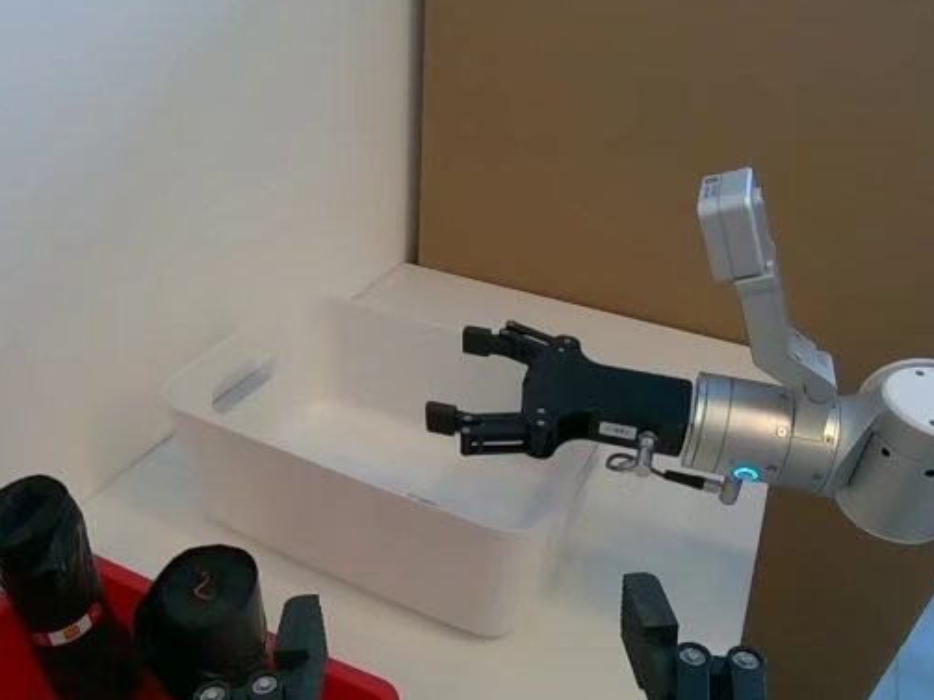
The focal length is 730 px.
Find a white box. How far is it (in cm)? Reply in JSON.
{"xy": [298, 416], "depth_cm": 66.9}
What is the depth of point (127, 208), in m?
0.55
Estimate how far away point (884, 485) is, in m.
0.38
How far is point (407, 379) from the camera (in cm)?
64.4
